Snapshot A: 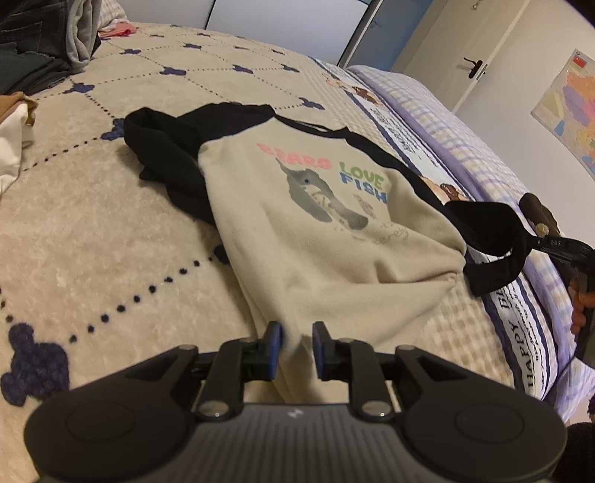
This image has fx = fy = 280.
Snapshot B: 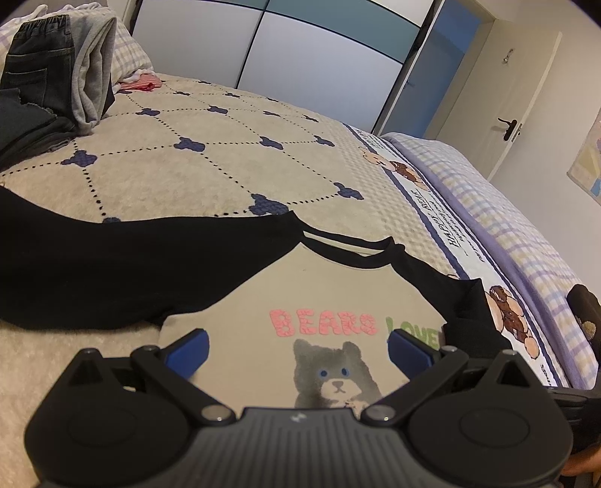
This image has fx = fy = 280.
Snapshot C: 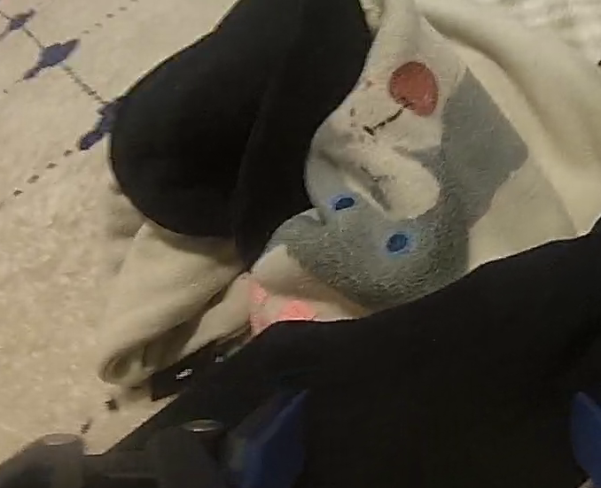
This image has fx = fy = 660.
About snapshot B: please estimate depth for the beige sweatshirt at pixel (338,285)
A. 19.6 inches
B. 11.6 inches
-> B
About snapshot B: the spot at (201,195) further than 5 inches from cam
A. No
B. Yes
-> B
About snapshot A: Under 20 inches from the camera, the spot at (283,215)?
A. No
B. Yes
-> B
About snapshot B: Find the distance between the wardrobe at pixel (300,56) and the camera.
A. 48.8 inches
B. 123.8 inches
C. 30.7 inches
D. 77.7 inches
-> A
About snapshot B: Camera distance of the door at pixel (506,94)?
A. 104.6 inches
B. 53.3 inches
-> B
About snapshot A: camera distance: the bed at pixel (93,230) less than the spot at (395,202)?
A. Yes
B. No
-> A
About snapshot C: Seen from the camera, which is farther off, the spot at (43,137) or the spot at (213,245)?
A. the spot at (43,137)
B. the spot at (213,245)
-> A
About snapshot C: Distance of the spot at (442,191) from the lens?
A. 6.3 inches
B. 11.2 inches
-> A
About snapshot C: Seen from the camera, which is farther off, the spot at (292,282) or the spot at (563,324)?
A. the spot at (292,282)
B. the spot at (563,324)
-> A
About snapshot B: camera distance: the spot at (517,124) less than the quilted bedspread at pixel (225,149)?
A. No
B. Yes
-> A
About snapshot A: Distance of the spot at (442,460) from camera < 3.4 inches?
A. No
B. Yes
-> B
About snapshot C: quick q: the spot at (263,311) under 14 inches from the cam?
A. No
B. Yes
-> B
